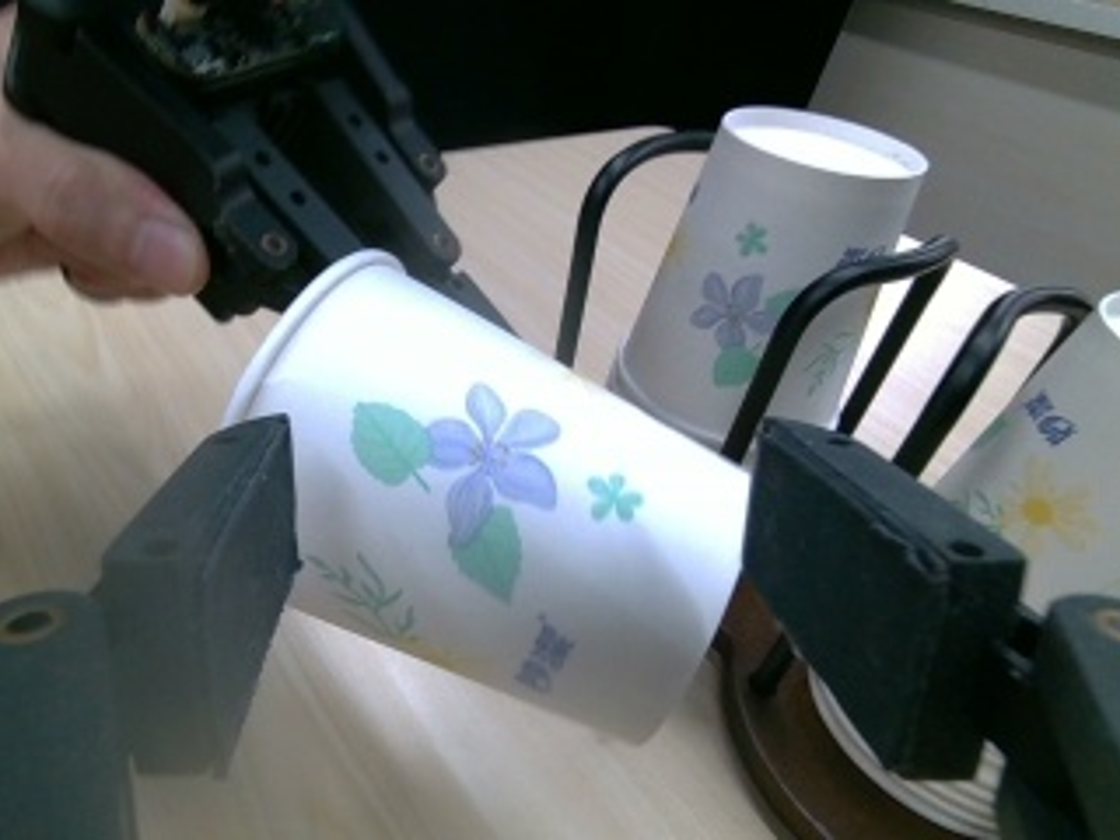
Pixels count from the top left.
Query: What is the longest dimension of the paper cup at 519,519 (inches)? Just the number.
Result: 3.3
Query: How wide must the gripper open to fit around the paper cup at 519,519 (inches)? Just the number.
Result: 2.2
